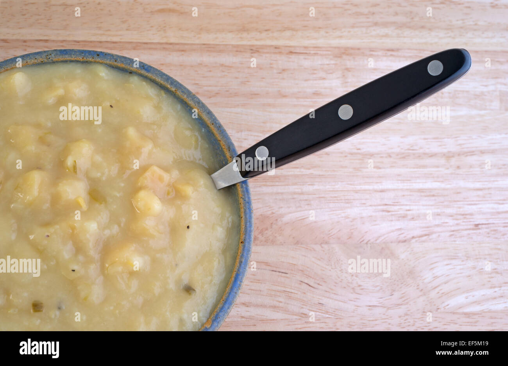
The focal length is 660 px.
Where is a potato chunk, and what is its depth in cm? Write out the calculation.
Position in the image: (124, 259)
Opposite edges: (103, 259), (146, 259)
Span in pixels = 146 - 103 = 43 px
True span ≈ 1.8 cm
Distance from the camera = focal length · true span / span in pixels = 660 · 1.8 / 43 = 27.6 cm
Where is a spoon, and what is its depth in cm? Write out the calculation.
Position in the image: (347, 115)
Opposite edges: (213, 180), (469, 56)
Span in pixels = √((469 - 213)² + (180 - 56)²) = 284 px
True span ≈ 11.7 cm
Distance from the camera = focal length · true span / span in pixels = 660 · 11.7 / 284 = 27.2 cm
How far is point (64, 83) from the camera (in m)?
0.302
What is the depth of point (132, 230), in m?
0.288
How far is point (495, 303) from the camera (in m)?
0.373
